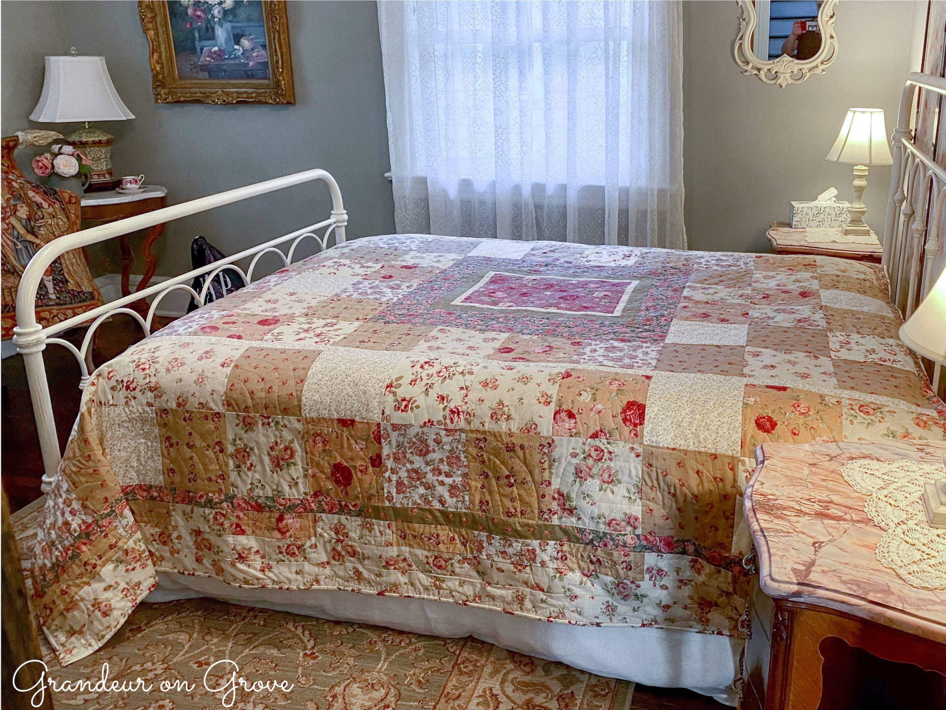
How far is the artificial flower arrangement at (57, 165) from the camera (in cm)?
391.8
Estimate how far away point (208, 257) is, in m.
3.82
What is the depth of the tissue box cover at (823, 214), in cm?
347.5
